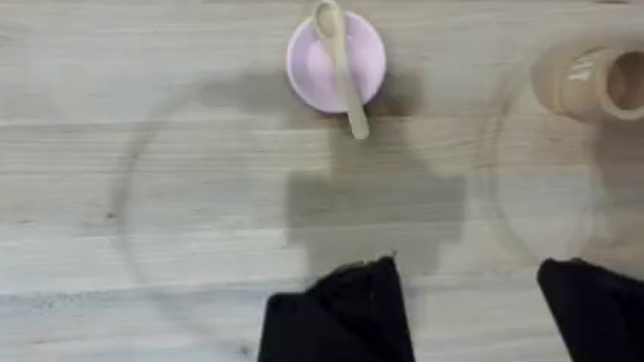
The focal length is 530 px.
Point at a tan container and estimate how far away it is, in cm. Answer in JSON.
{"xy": [597, 82], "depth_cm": 40.4}
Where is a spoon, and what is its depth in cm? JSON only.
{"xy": [327, 13], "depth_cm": 41.2}
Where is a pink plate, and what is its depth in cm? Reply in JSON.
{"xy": [311, 75], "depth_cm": 43.0}
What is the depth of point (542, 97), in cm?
45.8
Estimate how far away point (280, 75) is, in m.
0.432
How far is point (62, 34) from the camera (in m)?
0.409
